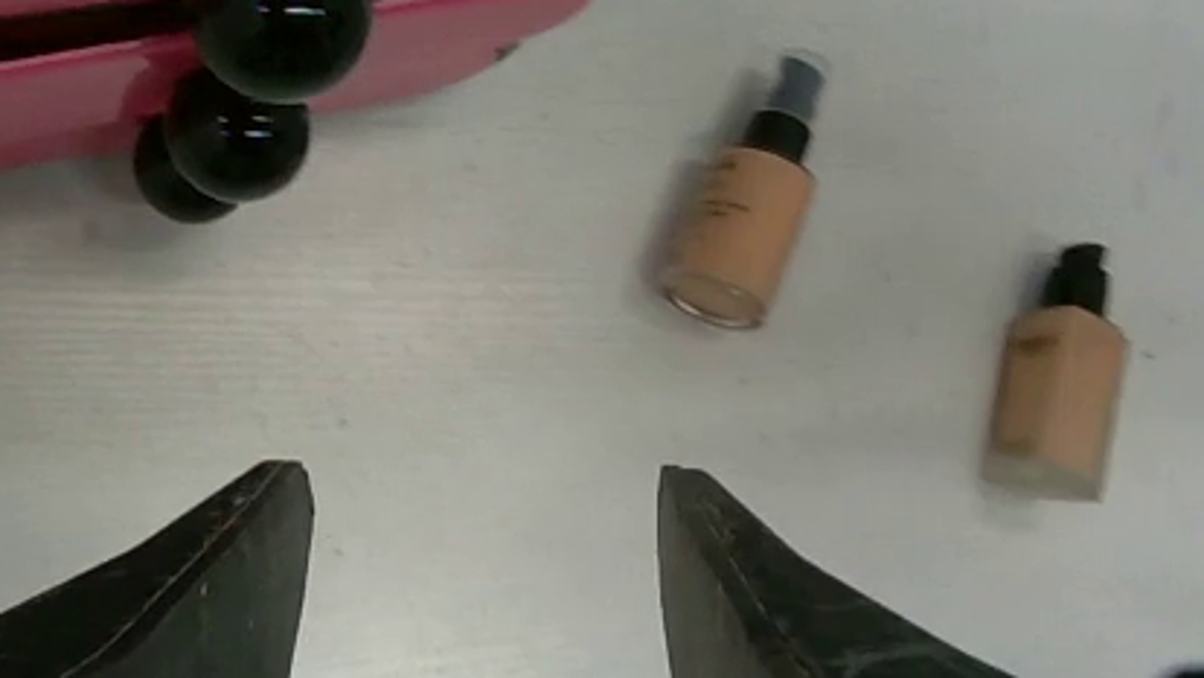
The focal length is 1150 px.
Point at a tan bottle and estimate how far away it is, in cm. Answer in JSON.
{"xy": [1060, 365], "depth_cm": 42.1}
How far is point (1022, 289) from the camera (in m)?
0.439
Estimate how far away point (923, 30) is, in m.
0.429
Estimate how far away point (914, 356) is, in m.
0.418
